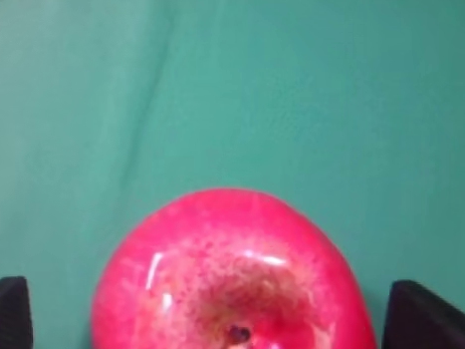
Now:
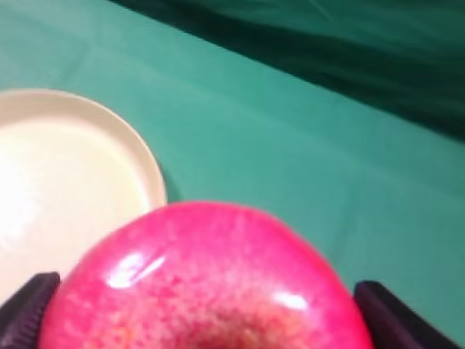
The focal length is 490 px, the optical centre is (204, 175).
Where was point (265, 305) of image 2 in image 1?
moved
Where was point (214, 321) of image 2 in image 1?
moved
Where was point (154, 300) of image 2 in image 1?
moved
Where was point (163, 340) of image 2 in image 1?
moved
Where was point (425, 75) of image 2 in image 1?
out of view
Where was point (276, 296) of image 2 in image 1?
moved
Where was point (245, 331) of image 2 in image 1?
moved
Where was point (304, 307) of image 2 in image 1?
moved
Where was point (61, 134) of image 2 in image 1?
out of view
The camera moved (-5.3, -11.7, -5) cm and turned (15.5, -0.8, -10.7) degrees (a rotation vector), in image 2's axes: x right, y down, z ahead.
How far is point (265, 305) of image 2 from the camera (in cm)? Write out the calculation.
Match in image 1: it moved, so can't triangulate
Depth: about 8.6 cm
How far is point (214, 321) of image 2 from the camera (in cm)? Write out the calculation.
Match in image 1: it moved, so can't triangulate
Depth: about 8.6 cm
